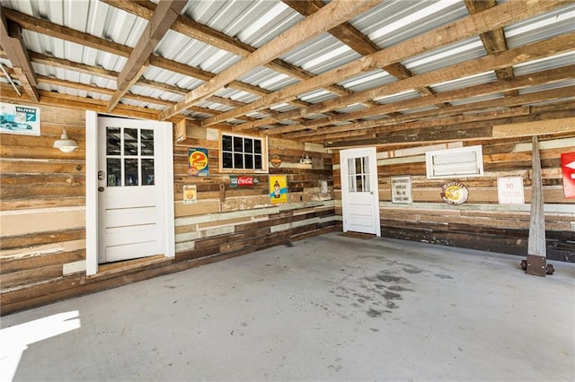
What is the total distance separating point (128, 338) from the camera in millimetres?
2078

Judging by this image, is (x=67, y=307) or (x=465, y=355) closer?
(x=465, y=355)

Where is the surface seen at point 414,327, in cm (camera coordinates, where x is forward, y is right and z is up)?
(211, 111, -120)

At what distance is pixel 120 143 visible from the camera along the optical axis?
11.4 ft

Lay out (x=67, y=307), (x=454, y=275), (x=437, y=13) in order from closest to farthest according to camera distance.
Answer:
(x=437, y=13), (x=67, y=307), (x=454, y=275)

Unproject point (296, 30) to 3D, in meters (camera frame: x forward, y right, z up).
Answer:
(1.65, 0.06, 1.10)

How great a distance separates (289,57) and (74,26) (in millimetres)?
1599

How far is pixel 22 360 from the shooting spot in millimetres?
1860

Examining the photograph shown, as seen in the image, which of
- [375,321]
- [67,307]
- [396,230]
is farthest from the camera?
[396,230]

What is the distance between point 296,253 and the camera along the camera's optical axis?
179 inches

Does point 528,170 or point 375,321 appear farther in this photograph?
point 528,170

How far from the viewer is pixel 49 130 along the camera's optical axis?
2863 mm

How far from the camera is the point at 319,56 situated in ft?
7.04

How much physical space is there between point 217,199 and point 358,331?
306 centimetres

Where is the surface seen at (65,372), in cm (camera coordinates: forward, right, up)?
(171, -158, -129)

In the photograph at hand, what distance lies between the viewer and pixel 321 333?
205 centimetres

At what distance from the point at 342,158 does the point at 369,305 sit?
444 centimetres

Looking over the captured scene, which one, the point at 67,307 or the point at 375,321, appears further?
the point at 67,307

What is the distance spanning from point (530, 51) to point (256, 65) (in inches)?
83.4

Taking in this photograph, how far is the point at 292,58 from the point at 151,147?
2.68 meters

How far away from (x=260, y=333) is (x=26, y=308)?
108 inches

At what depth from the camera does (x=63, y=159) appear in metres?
2.93

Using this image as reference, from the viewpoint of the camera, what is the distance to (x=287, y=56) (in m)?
2.15
